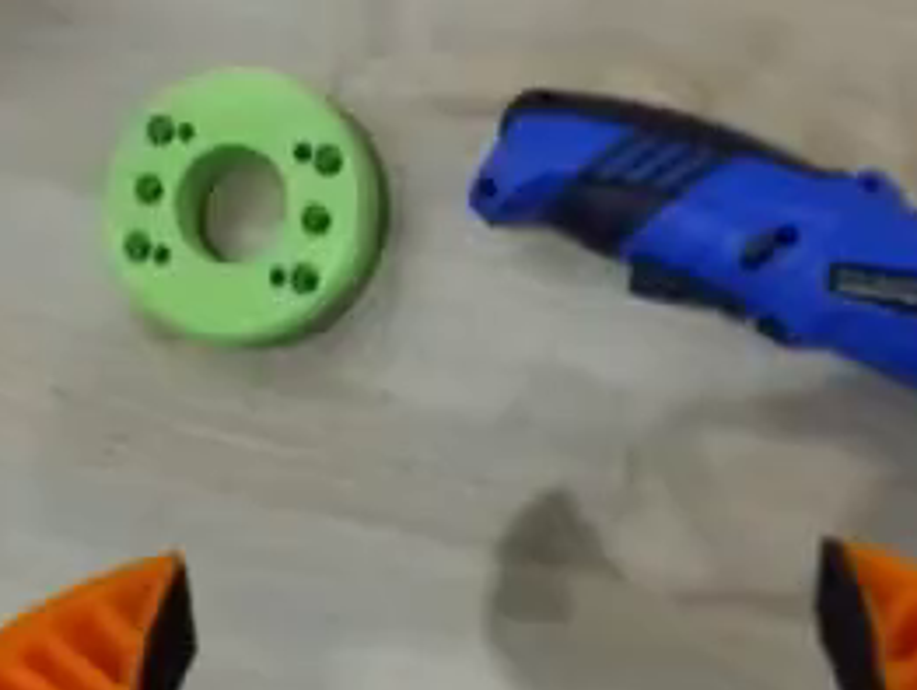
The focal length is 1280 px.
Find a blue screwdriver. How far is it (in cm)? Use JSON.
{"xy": [757, 236], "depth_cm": 35.7}
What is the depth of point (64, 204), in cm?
43.8
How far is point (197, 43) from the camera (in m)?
0.429
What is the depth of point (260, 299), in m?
0.405
